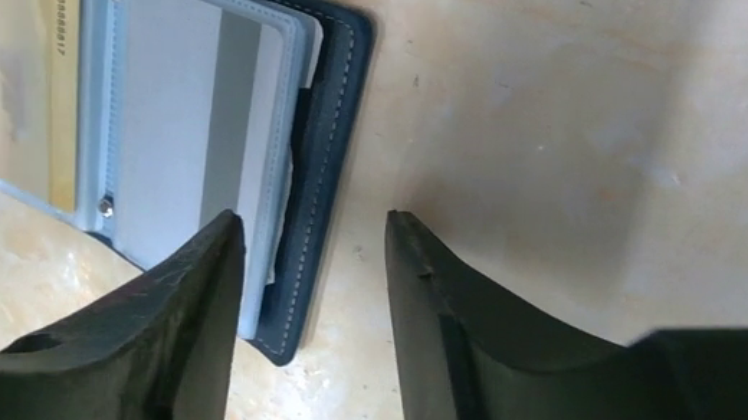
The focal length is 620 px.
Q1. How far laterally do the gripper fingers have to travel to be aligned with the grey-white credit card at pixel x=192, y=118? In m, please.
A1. Left 0.034 meters.

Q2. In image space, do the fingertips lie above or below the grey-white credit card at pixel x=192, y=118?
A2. Below.

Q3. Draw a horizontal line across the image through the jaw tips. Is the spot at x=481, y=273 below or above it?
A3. Below.

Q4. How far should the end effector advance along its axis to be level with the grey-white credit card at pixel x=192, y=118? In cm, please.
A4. Roughly 3.1 centimeters.

